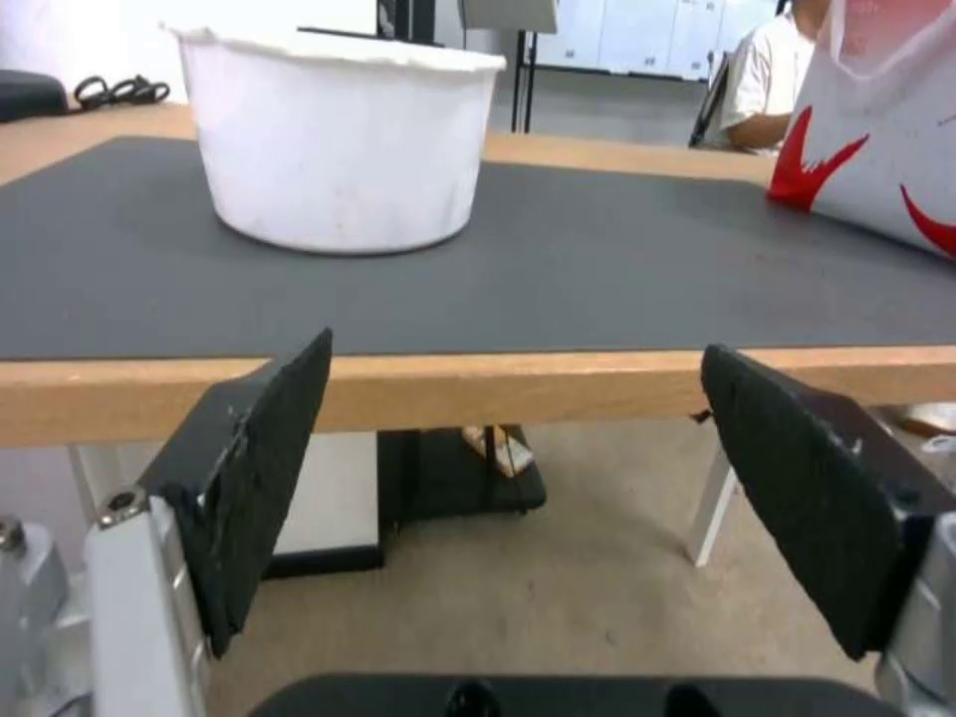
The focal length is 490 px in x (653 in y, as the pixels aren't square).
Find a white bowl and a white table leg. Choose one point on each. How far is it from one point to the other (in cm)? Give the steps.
White bowl: pixel (340, 142), depth ~ 27.6 cm
White table leg: pixel (705, 514), depth ~ 124.0 cm
Gap across the image ~ 77.0 cm
Depth gap = 124.0 - 27.6 = 96.4 cm
Distance = sqrt(gap across the image**2 + depth gap**2) = sqrt(77.0**2 + 96.4**2) = 123.4 cm
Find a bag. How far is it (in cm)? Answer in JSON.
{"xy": [867, 152], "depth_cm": 47.2}
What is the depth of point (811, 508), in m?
0.091
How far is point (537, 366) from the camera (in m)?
0.247
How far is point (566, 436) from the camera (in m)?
1.636
